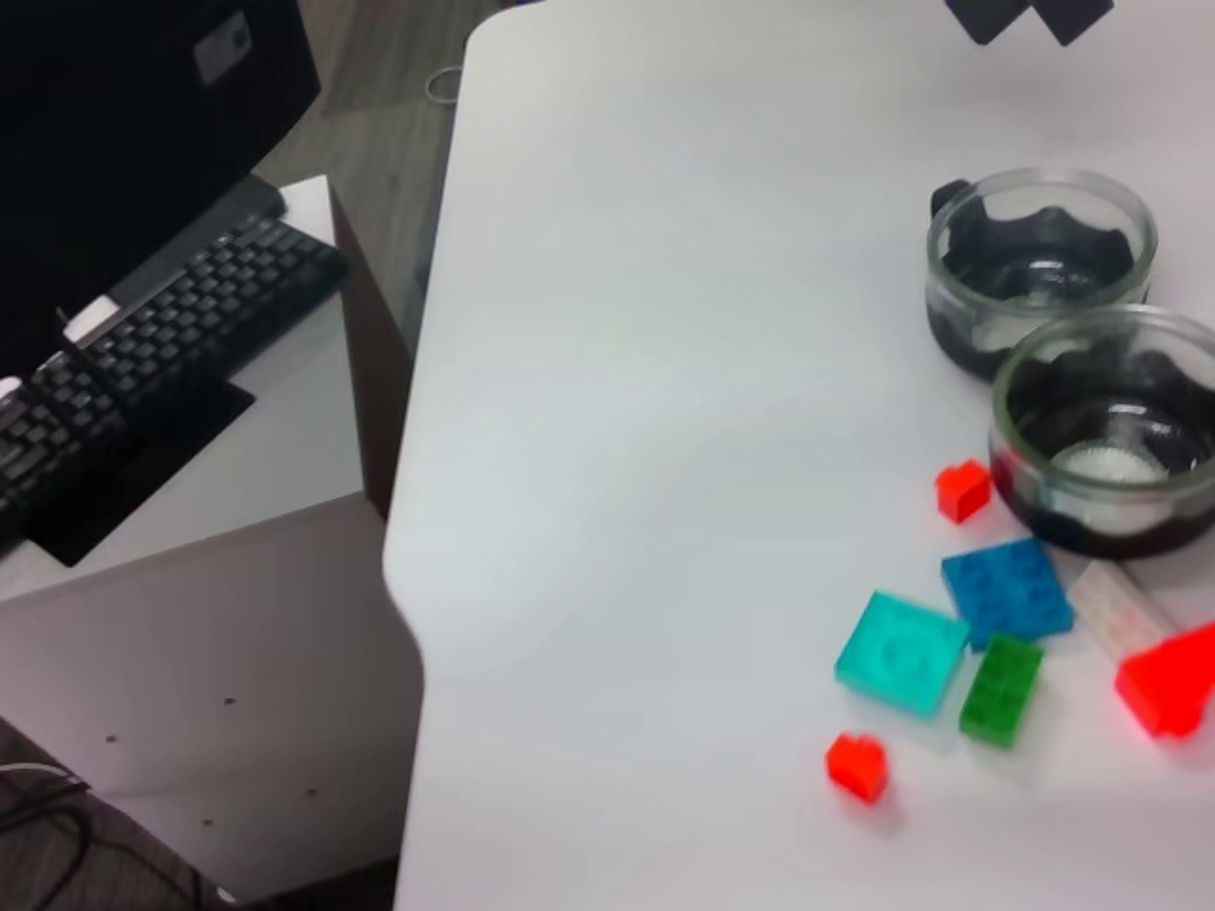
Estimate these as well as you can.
| the green block located at (x=1001, y=691) size along longest axis | 3.3cm. |
| the keyboard located at (x=242, y=289) range from camera | 85.2cm. |
